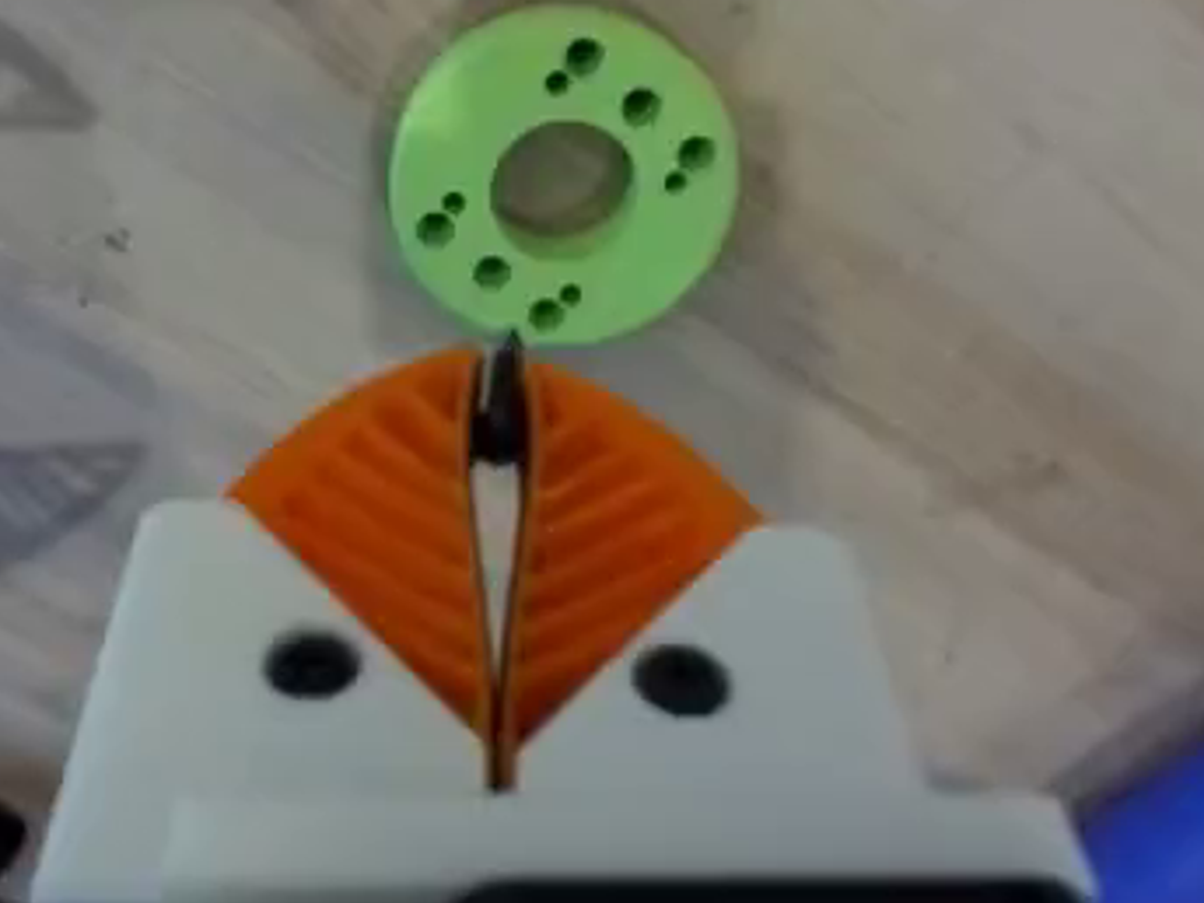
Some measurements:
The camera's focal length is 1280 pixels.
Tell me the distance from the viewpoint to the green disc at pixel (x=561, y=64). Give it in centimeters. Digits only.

30.9

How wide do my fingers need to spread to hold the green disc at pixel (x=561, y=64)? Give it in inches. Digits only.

3.5

